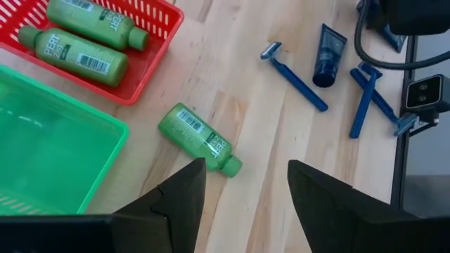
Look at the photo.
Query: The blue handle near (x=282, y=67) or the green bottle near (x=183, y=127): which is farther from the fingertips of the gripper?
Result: The blue handle.
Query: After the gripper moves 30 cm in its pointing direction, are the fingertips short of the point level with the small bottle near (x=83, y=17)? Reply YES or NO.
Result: NO.
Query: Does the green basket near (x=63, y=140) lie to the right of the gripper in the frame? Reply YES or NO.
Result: NO.
